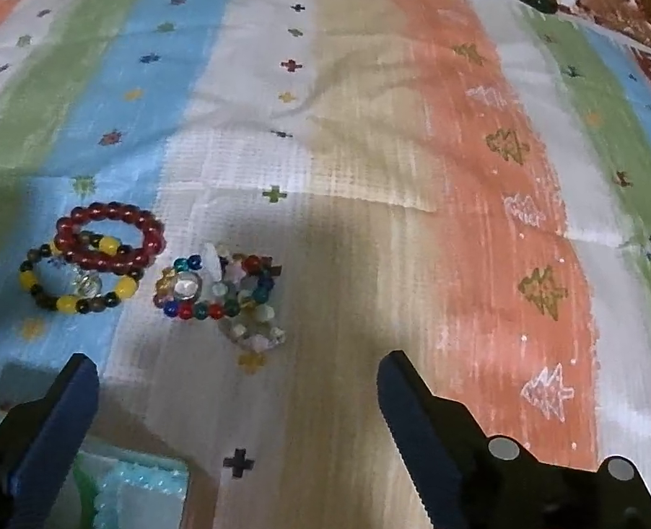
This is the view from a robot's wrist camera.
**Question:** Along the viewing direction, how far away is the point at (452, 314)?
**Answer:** about 10 inches

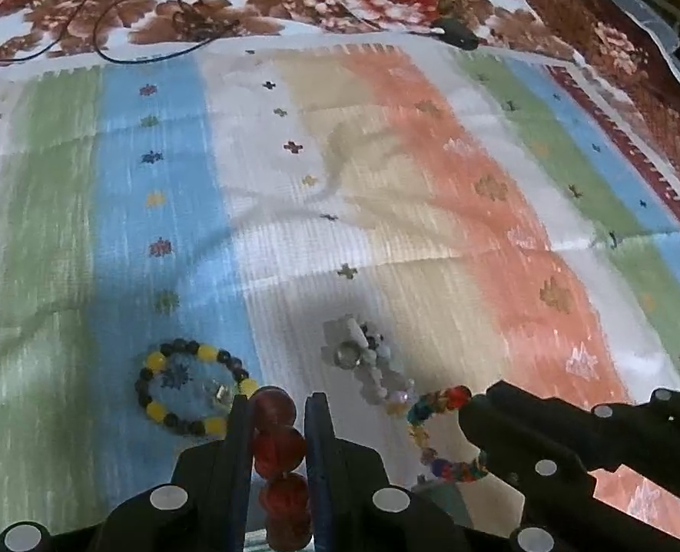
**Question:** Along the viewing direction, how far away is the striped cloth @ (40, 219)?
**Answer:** about 14 inches

